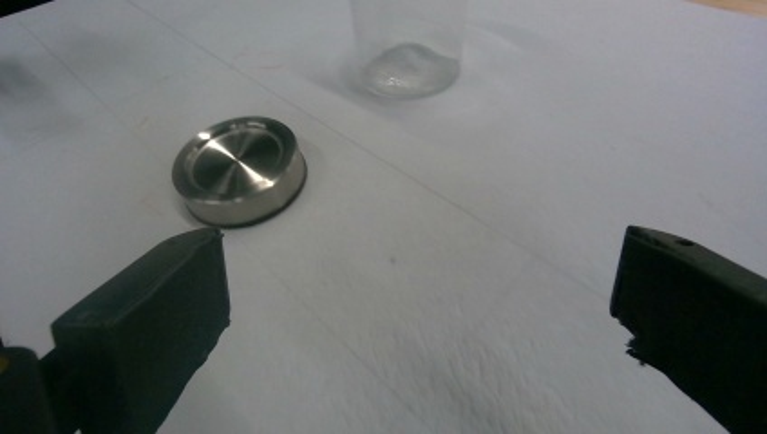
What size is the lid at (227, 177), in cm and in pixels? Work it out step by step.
True size ~ 6.8 cm
Edges: (183, 200), (297, 143)
Size in the image = sqrt((297 - 183)**2 + (200 - 143)**2) = 127 px
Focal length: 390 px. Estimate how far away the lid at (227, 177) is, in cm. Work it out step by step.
Distance = focal length * true size / size in the image = 390 * 6.8 / 127 = 20.9 cm
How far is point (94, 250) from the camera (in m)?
0.212
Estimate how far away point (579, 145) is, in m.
0.233
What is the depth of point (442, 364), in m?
0.162
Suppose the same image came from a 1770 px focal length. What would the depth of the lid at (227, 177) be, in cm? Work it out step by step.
Distance = focal length * true size / size in the image = 1770 * 6.8 / 127 = 94.8 cm
